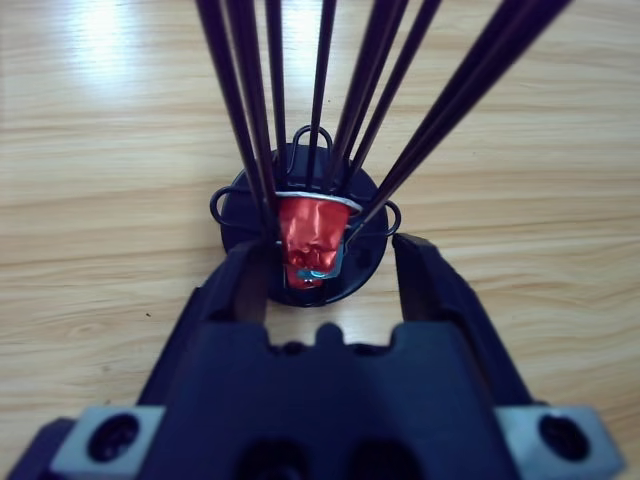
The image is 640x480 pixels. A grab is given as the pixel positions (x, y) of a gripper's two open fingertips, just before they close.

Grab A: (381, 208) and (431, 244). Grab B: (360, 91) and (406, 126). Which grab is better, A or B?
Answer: B

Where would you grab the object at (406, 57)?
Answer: [[343, 109], [405, 139]]

